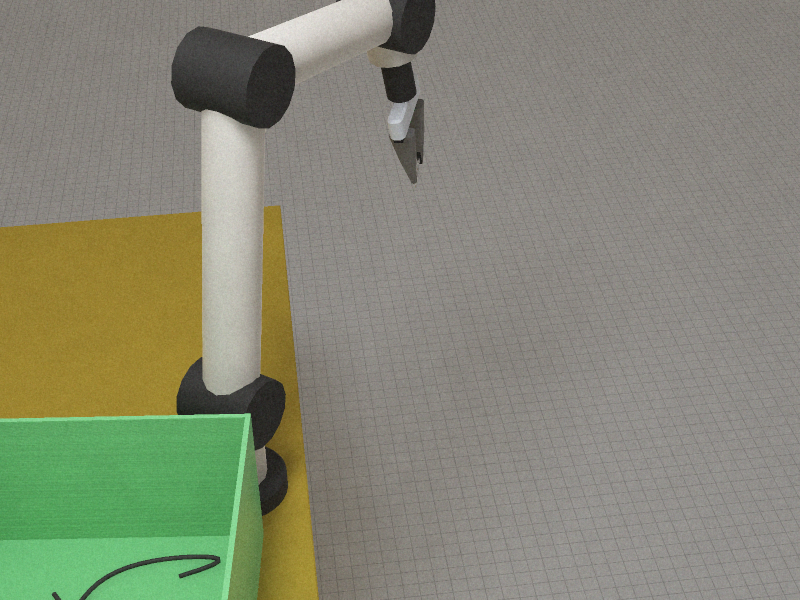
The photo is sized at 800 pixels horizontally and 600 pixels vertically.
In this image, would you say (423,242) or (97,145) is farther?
(97,145)

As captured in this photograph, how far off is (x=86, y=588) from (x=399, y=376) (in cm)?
163.2

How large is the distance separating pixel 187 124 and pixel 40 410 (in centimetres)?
251.6

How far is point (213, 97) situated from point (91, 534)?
661 millimetres

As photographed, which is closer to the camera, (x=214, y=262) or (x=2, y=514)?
(x=214, y=262)

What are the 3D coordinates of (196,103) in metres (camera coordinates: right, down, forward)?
(-0.246, -0.237, 1.559)

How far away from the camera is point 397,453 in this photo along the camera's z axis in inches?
120.49

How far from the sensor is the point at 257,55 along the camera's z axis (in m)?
1.508

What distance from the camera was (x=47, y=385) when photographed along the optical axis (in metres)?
2.085

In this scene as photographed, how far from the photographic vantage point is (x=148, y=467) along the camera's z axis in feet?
5.667

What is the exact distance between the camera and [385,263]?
3.714 m

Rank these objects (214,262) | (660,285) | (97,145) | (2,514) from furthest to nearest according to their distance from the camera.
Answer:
(97,145)
(660,285)
(2,514)
(214,262)

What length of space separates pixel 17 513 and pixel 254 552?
1.135 feet

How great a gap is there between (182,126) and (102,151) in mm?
295

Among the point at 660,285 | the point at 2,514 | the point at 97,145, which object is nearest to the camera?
the point at 2,514

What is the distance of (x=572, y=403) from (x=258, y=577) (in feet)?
5.224

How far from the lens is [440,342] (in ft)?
11.181

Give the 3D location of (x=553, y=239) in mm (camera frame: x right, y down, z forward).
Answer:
(452, -178, 3803)

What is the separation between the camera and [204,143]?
1.588 metres

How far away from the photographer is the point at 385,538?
2838 millimetres

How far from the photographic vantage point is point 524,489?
2.955 m

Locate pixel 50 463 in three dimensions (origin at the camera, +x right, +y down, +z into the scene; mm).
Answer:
(-466, 218, 1721)
